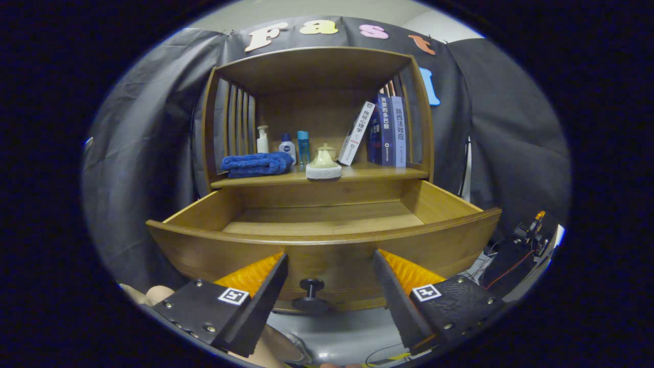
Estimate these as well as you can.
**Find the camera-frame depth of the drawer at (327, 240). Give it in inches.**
5.7 inches.

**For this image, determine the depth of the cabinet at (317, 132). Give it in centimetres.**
65.2 centimetres.

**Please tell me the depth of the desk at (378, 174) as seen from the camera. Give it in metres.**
0.360 metres.

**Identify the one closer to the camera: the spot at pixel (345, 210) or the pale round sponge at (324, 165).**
The pale round sponge at (324, 165).

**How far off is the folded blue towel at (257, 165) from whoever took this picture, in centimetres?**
38.7 centimetres.

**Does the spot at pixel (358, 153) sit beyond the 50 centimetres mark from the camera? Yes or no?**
Yes.

